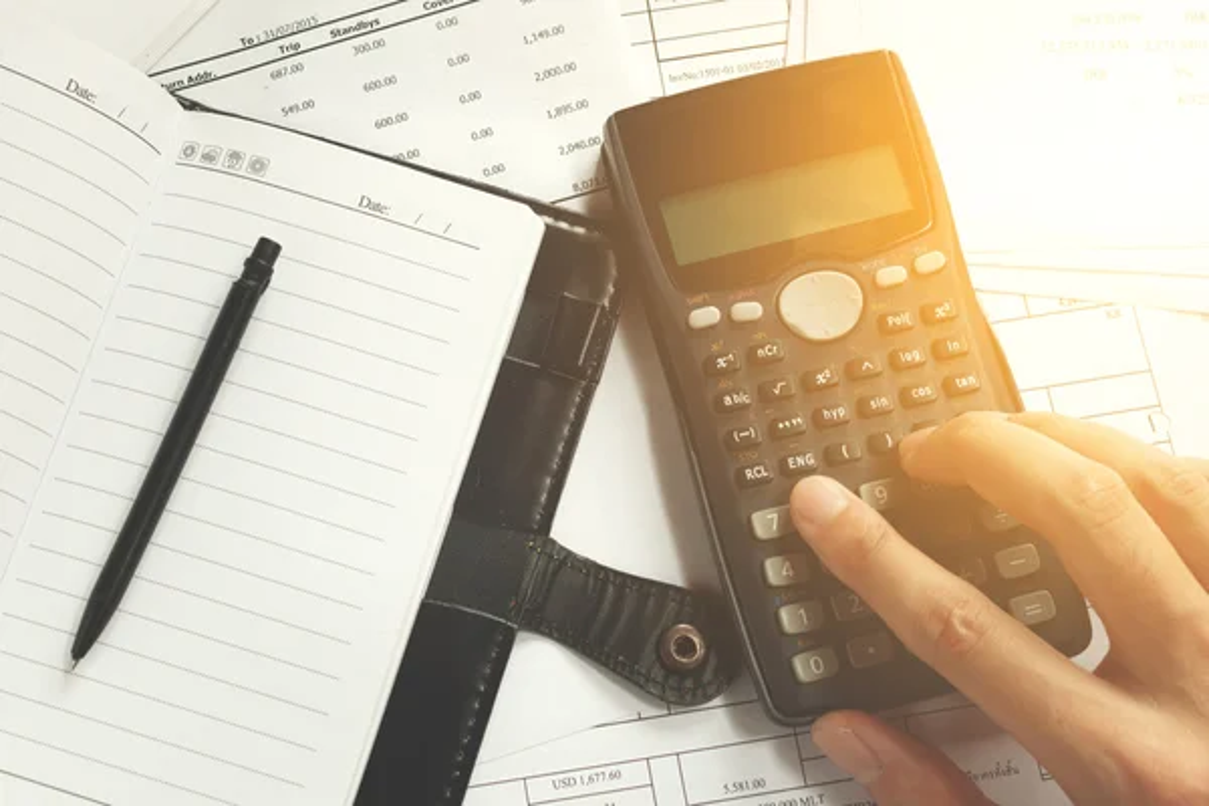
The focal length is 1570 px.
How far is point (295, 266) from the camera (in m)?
0.400
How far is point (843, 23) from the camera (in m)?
0.432
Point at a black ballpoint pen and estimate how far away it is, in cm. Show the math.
Pixel: (176, 444)
Endpoints: (75, 661), (273, 242)
Apparent size = √((273 − 75)² + (661 − 242)²) = 463 px
Actual size ≈ 11.4 cm
Distance from the camera = focal length × actual size ÷ apparent size = 1570 × 11.4 ÷ 463 = 38.7 cm
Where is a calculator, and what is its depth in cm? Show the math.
Pixel: (817, 359)
Endpoints: (750, 81), (901, 704)
Apparent size = √((901 − 750)² + (704 − 81)²) = 641 px
Actual size ≈ 16.1 cm
Distance from the camera = focal length × actual size ÷ apparent size = 1570 × 16.1 ÷ 641 = 39.4 cm
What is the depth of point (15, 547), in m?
0.386
